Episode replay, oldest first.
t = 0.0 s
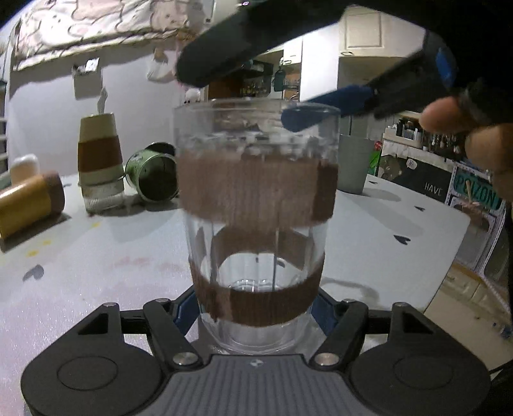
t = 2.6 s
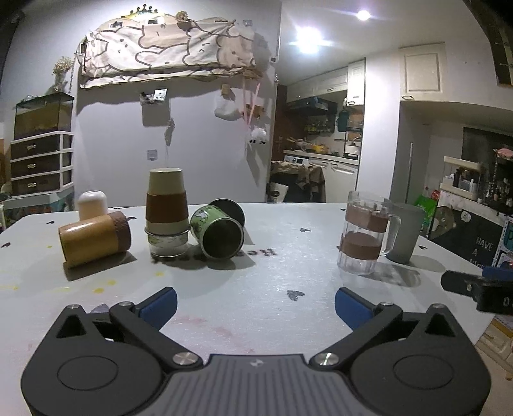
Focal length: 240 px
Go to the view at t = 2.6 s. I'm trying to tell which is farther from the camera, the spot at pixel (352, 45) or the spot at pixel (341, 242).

Out of the spot at pixel (352, 45) and the spot at pixel (341, 242), the one further from the camera is the spot at pixel (352, 45).

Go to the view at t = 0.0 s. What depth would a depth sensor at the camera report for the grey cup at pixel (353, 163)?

The grey cup at pixel (353, 163) lies at roughly 16.3 inches from the camera.

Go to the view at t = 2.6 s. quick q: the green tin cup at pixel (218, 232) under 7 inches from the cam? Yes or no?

No.

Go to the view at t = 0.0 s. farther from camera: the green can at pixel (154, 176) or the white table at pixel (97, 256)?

Of the two, the green can at pixel (154, 176) and the white table at pixel (97, 256), the farther is the green can.

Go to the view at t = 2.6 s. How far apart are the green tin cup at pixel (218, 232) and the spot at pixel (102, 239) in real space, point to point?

The actual distance between the green tin cup at pixel (218, 232) and the spot at pixel (102, 239) is close to 7.6 inches.

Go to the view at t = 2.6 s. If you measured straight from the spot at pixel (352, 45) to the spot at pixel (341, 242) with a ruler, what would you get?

The estimated distance from the spot at pixel (341, 242) to the spot at pixel (352, 45) is 82.1 inches.

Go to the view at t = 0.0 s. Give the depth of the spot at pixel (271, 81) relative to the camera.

The spot at pixel (271, 81) sits 105.7 inches from the camera.

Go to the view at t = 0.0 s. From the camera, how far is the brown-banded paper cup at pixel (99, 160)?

Measured from the camera, the brown-banded paper cup at pixel (99, 160) is 10.8 inches away.

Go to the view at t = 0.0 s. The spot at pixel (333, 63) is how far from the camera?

The depth of the spot at pixel (333, 63) is 57.9 inches.

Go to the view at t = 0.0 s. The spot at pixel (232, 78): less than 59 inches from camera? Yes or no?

No.

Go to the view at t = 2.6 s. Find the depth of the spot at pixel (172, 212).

The range from the camera to the spot at pixel (172, 212) is 14.4 inches.

